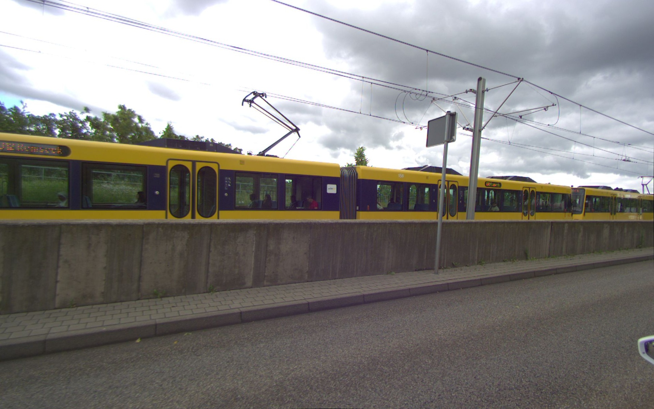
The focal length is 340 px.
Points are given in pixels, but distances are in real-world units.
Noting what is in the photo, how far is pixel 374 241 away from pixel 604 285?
4.92 metres

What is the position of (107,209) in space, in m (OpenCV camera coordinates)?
(-5.80, 0.06, 8.74)

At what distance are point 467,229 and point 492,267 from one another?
101cm

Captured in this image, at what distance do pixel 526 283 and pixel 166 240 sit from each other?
6.85 metres

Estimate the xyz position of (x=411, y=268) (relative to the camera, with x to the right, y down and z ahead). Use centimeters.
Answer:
(175, 126, 715)

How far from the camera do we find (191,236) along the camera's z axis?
16.2 feet

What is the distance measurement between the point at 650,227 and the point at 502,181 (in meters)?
6.20

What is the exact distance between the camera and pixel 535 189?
20564mm

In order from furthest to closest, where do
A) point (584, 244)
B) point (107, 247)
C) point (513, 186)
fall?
point (513, 186), point (584, 244), point (107, 247)

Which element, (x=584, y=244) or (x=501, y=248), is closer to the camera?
(x=501, y=248)

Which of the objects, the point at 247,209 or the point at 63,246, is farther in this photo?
the point at 247,209

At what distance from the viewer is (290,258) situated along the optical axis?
5.77m

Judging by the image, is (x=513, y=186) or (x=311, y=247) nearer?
(x=311, y=247)

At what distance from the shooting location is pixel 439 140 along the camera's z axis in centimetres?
714

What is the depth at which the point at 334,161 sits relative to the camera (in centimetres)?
1237

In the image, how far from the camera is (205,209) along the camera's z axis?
12.4m

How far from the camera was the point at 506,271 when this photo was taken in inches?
297

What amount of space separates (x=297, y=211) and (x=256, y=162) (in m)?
2.13

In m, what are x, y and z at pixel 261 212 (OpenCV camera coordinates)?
(-2.21, 0.17, 10.95)

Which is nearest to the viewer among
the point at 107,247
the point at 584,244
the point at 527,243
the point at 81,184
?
the point at 107,247

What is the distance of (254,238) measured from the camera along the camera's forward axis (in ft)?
17.8

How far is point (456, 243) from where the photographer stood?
798 cm

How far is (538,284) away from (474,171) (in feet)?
29.9
